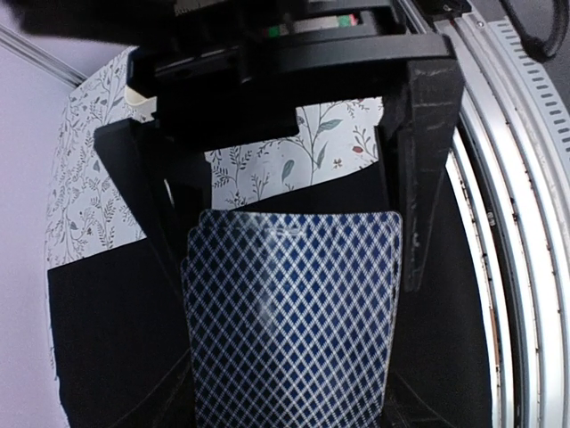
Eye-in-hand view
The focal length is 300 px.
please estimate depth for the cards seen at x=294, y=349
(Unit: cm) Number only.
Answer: 7.5
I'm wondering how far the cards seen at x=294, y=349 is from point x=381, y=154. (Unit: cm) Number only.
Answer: 9.5
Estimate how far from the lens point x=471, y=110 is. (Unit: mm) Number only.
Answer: 265
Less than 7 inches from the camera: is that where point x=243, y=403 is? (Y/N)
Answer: Y
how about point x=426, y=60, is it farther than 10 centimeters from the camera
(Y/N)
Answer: N
